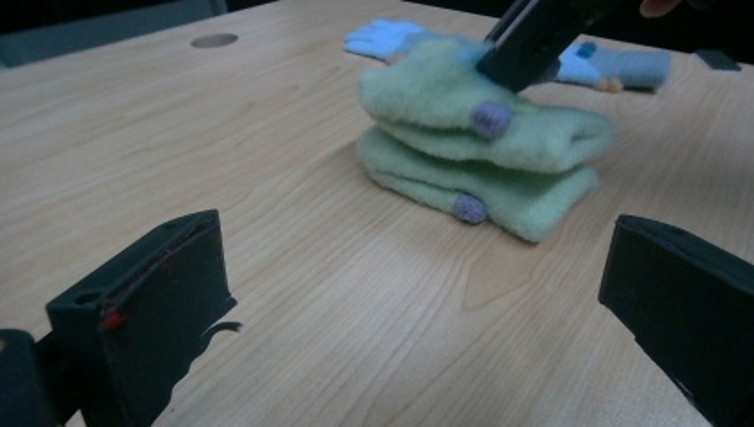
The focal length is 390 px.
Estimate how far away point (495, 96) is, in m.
0.165
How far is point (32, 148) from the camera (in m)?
0.254
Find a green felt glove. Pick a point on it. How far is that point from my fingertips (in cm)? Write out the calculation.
Where the fingertips would meet: pixel (409, 239), depth ≈ 11.4 cm
Green felt glove: pixel (475, 191), depth ≈ 18.5 cm
Forward = object depth - fingertip depth = 18.5 - 11.4 = 7.1 cm
Right of the fingertips ≈ 3.8 cm
Down from the fingertips ≈ -1.8 cm
Straight-line distance = sqrt(forward^2 + right^2 + down^2) = sqrt(7.1^2 + 3.8^2 + (-1.8)^2) = 8.3 cm
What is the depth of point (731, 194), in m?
0.202
